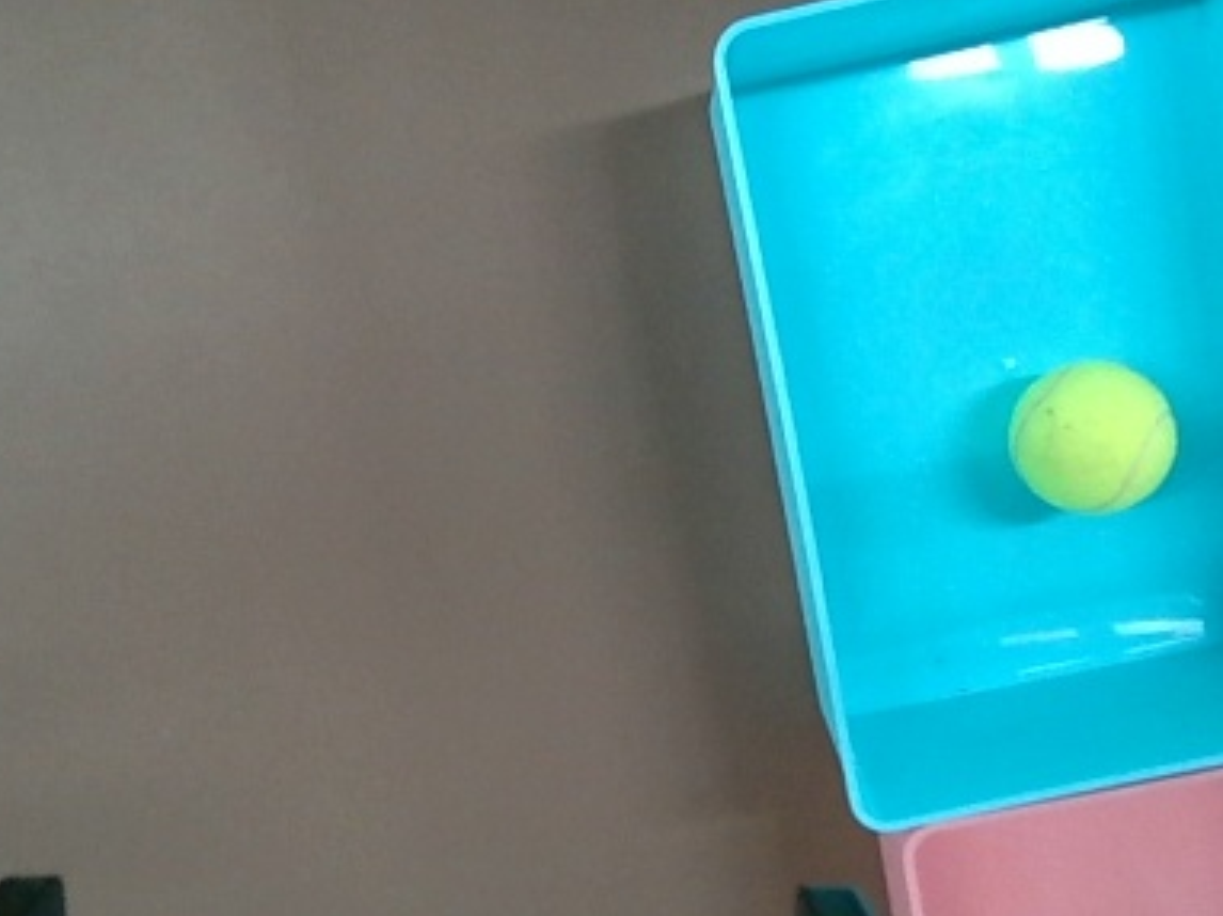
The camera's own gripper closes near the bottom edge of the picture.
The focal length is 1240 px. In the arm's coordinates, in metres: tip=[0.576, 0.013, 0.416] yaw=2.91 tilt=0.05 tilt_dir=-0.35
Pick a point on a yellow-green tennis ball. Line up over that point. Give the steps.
Yellow-green tennis ball: at (1096, 427)
Going straight down, the gripper lands at: (532, 492)
Gap right in the image ≈ 0.236 m
Gap up in the image ≈ 0.032 m
Image right, in the arm's axes = (cos(yaw), sin(yaw)) = (cos(2.91), sin(2.91)) = (-0.973, 0.230)
Image up, in the arm's axes = (-sin(yaw), cos(yaw)) = (-0.230, -0.973)
Move = gap right × image right + gap up × image up = 0.236 × (-0.973, 0.230) + 0.032 × (-0.230, -0.973) = (-0.237, 0.023) m
New position = tip + move = (0.576, 0.013) + (-0.237, 0.023) = (0.339, 0.036) m
Distance to move = √((-0.237)² + 0.023²) = 0.238 m
Lined up already (within 0.02 m)? 0.238 ≥ 0.02, so no
